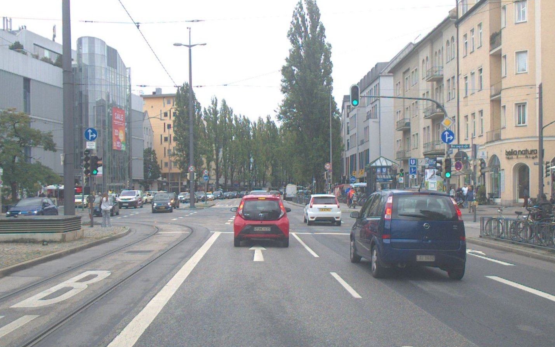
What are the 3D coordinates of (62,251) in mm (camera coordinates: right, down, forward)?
(-5208, 1803, 15086)

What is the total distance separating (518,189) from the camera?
50.2 m

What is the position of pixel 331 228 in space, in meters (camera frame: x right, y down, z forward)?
(2.31, 2.27, 27.12)

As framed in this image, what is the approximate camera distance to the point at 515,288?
34.4 feet

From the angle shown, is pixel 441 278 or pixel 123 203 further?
pixel 123 203

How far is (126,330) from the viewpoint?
6769 millimetres

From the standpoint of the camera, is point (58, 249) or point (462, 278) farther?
point (58, 249)

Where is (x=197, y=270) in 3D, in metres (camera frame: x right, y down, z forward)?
(-1.56, 1.82, 12.25)

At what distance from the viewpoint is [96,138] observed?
28569mm

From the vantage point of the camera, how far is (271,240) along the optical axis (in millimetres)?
17638

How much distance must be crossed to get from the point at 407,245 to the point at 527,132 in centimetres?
4197

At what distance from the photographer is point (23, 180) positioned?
59.0 metres

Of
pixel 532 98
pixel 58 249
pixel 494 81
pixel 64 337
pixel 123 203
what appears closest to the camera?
pixel 64 337

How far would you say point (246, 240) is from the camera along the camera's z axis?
17693 mm

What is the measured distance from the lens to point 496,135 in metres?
52.3

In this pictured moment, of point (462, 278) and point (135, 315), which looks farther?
point (462, 278)

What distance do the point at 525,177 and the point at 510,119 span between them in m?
9.10

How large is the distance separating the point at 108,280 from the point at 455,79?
2312 inches

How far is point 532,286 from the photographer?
10.8 m

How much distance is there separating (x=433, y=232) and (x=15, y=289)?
23.1 ft

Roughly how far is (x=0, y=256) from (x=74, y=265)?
1.90 meters

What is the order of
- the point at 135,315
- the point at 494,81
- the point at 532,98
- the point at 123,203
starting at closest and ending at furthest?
the point at 135,315
the point at 532,98
the point at 494,81
the point at 123,203

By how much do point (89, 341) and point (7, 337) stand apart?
90cm
